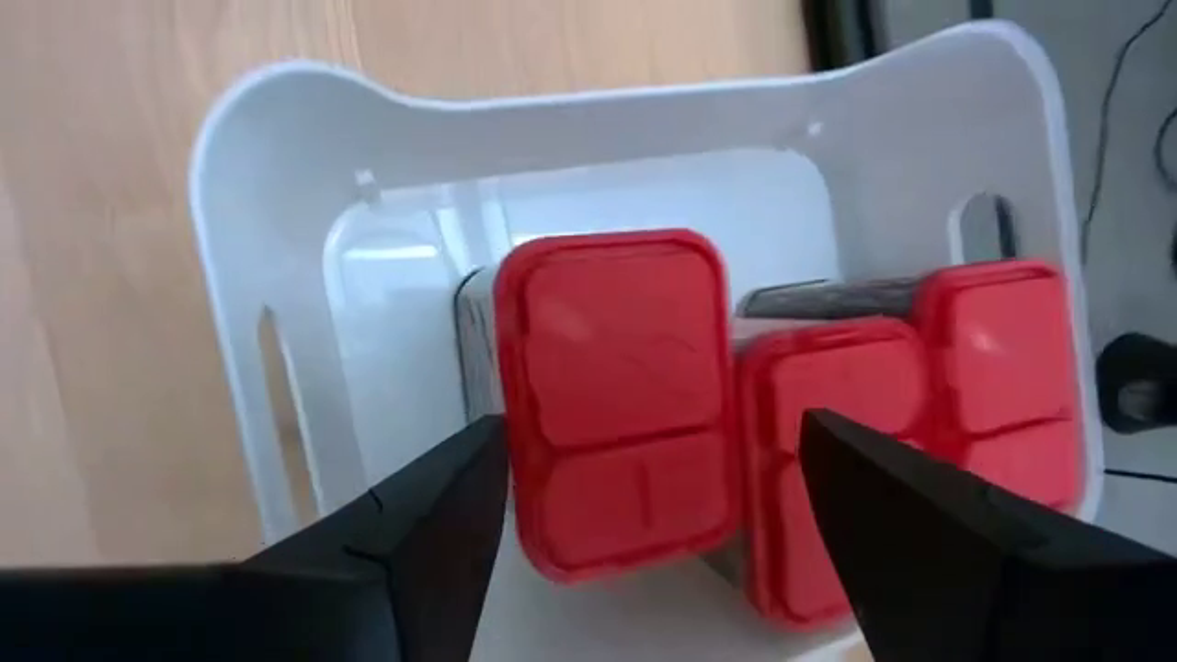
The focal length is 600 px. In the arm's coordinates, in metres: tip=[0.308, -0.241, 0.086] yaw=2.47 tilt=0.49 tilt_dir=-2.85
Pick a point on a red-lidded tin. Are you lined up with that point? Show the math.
Red-lidded tin: at (617, 398)
Where the gripper would land: (648, 434)
Offset right in the picture ≈ -0.007 m
Offset up in the picture ≈ 0.007 m
Picture right, in the arm's axes = (cos(yaw), sin(yaw)) = (cos(2.47), sin(2.47)) = (-0.783, 0.622)
Picture up, in the arm's axes = (-sin(yaw), cos(yaw)) = (-0.622, -0.783)
Move = offset right × picture right + offset up × picture up = -0.007 × (-0.783, 0.622) + 0.007 × (-0.622, -0.783) = (0.001, -0.010) m
Target = tip + move = (0.308, -0.241) + (0.001, -0.010) = (0.309, -0.251) m
Length of the move = √(0.001² + (-0.010)²) = 0.010 m
Lined up (within 0.02 m)? 0.010 < 0.02, so yes
